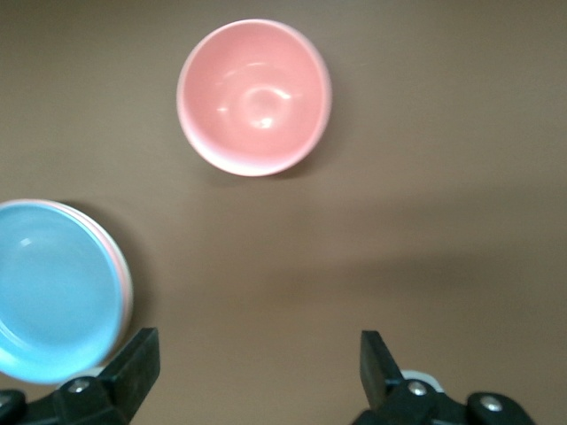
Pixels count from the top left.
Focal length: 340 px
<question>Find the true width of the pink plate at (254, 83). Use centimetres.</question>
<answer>Around 13.9 centimetres.</answer>
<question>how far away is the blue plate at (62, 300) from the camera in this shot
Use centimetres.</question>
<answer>Around 39.6 centimetres.</answer>
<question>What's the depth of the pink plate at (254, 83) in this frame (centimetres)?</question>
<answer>Around 34.3 centimetres.</answer>
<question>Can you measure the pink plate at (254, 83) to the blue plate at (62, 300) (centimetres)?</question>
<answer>Around 33.0 centimetres.</answer>
